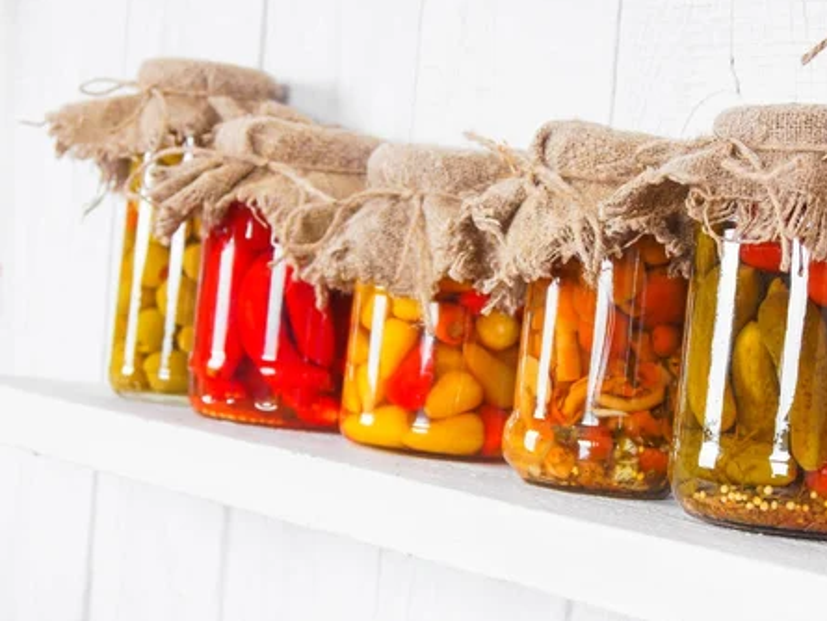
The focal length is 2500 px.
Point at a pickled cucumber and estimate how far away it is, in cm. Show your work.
Pixel: (809, 378)
Opposite edges: (783, 285), (826, 462)
Size in pixels = √((826 − 783)² + (462 − 285)²) = 182 px
Physical size ≈ 6.3 cm
Depth = focal length × physical size ÷ size in pixels = 2500 × 6.3 ÷ 182 = 86.5 cm
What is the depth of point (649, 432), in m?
0.941
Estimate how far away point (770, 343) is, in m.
0.870
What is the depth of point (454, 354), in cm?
101.8
